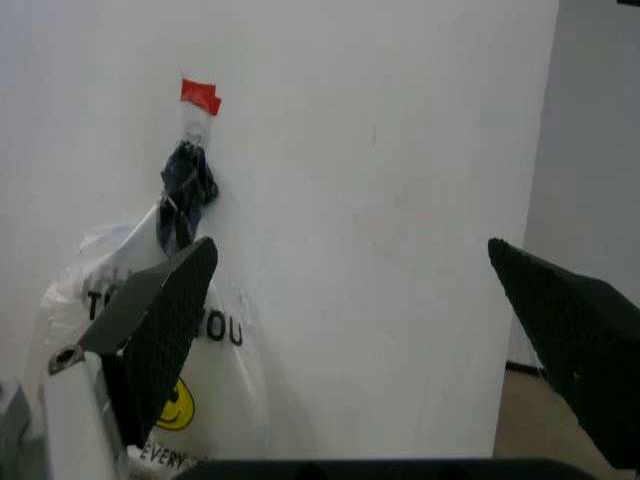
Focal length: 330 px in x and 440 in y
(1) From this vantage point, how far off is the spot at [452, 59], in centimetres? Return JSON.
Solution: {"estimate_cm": 48.2}
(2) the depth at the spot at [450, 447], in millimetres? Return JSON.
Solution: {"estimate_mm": 486}
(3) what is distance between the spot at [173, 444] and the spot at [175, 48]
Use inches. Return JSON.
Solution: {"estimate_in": 16.4}
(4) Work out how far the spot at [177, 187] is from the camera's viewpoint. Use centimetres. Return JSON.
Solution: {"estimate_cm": 43.9}
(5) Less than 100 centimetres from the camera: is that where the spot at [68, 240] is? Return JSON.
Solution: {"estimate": true}
